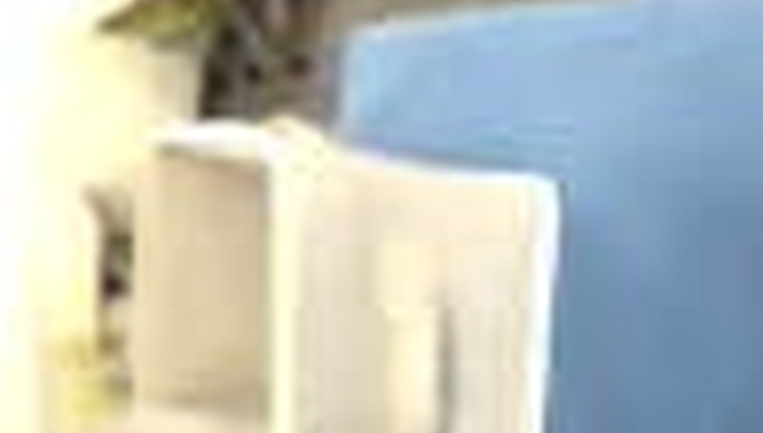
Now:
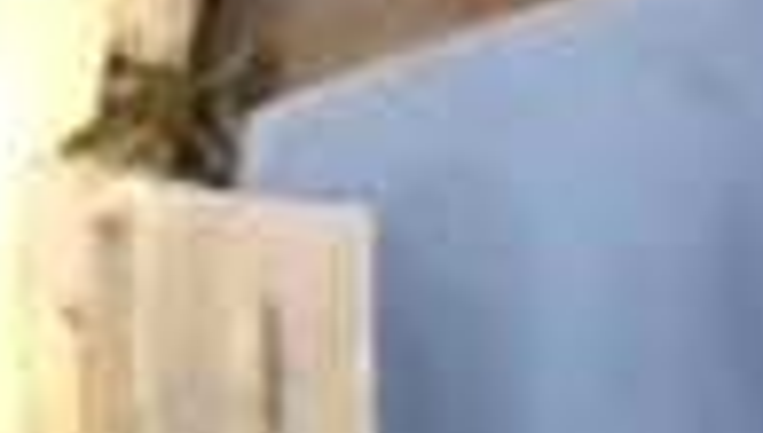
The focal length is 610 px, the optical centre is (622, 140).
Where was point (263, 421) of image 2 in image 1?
out of view
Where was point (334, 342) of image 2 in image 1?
[510, 353]
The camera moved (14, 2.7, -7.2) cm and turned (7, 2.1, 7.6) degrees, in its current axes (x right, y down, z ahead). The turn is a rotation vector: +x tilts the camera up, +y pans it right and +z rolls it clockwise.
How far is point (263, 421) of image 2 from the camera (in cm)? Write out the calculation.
Match in image 1: out of view, so can't triangulate
Depth ≈ 32.1 cm
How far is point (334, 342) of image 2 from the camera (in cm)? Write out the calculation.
Match in image 1: (510, 353)
Lens distortion: too large to triangulate
Depth ≈ 37.4 cm
